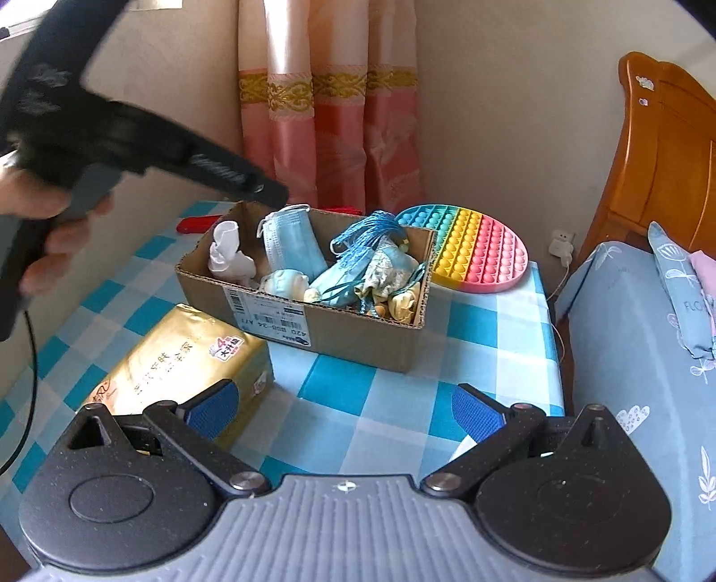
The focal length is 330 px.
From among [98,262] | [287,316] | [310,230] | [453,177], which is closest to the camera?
[287,316]

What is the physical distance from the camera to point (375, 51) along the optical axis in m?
0.556

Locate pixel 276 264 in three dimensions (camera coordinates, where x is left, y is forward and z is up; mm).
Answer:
(73, 331, 44)

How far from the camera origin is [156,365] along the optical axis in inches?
8.26

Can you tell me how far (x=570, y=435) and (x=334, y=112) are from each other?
0.605 m

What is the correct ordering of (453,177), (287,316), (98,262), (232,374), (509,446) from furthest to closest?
1. (453,177)
2. (98,262)
3. (287,316)
4. (232,374)
5. (509,446)

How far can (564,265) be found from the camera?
1009 millimetres

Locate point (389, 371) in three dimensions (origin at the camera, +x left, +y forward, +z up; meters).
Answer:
(-0.036, 0.292, -0.057)

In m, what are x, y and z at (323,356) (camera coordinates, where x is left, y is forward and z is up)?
(0.022, 0.301, -0.044)

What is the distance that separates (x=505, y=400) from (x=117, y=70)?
0.592m

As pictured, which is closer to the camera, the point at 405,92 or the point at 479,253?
the point at 479,253

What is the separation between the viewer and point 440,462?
228mm

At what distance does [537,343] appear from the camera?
0.319 m

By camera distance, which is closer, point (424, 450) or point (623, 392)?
point (424, 450)

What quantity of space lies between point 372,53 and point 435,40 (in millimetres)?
364

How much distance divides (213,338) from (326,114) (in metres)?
0.481

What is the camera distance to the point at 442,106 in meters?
0.865

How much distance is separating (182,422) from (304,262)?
0.273m

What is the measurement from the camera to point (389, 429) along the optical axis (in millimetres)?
250

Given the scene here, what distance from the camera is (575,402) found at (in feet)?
2.311

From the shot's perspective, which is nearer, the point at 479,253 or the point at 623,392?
the point at 479,253

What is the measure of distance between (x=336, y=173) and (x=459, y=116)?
0.566 m

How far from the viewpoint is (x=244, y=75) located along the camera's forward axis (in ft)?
1.600
